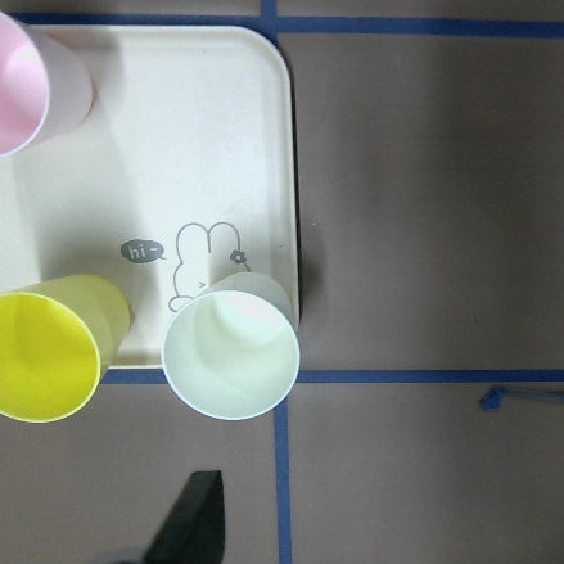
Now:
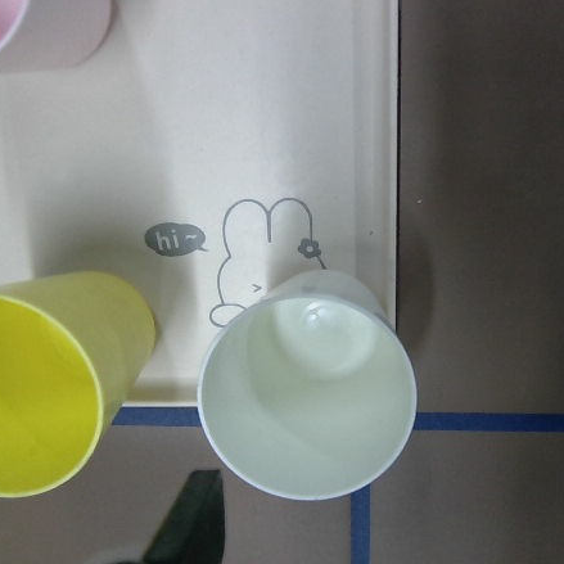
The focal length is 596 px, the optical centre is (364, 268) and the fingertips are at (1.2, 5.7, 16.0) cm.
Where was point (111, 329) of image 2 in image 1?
[102, 315]
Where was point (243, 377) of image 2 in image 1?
[192, 345]
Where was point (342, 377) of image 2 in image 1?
[259, 345]
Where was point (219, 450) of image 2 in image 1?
[178, 392]
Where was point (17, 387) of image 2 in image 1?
[35, 356]
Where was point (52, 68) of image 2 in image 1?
[54, 138]
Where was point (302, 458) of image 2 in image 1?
[233, 396]
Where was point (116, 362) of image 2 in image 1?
[106, 337]
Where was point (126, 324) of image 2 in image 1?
[111, 311]
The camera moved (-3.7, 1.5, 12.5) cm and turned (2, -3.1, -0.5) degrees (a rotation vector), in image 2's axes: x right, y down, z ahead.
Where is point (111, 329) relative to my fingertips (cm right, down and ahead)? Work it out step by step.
Match in image 1: (102, 315)
Lens distortion: small
With the camera's turn undone = (102, 315) rotated by (-2, 3.1, 0.5) degrees = (138, 333)
Disparity in x = 138 − 111 = 27 px
Pixels from centre = 138 − 364 = -226 px
Depth = (focal length × move right − pixels from centre × move ahead) ÷ disparity = (596 × (-3.7) − (-226) × 12.5) ÷ 27 = (-2205.2 − (-2825)) ÷ 27 = 619.8 ÷ 27 = 23.0 cm
Right of the camera = (x − centre x) × depth ÷ focal length = (111 − 364) × 23.0 ÷ 596 = -9.8 cm
Down from the camera = (y − centre y) × depth ÷ focal length = (329 − 268) × 23.0 ÷ 596 = 2.4 cm
From the fingertips = (right, down, depth) − fingertips = (-9.8, 2.4, 23.0) − (1.2, 5.7, 16.0) = (-11.0, -3.3, 7.0) cm
Between the fingers? no
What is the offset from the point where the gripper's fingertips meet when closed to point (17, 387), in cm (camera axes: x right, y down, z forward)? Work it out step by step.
Match in image 1: (35, 356)
Lens distortion: small
With the camera's turn undone = (35, 356) rotated by (-2, 3.1, 0.5) degrees = (73, 372)
Disparity in x = 73 − 17 = 56 px
Pixels from centre = 73 − 364 = -291 px
Depth = (focal length × move right − pixels from centre × move ahead) ÷ disparity = (596 × (-3.7) − (-291) × 12.5) ÷ 56 = (-2205.2 − (-3637.5)) ÷ 56 = 1432.3 ÷ 56 = 25.6 cm
Right of the camera = (x − centre x) × depth ÷ focal length = (17 − 364) × 25.6 ÷ 596 = -14.9 cm
Down from the camera = (y − centre y) × depth ÷ focal length = (387 − 268) × 25.6 ÷ 596 = 5.1 cm
From the fingertips = (right, down, depth) − fingertips = (-14.9, 5.1, 25.6) − (1.2, 5.7, 16.0) = (-16.1, -0.6, 9.6) cm
Between the fingers? no
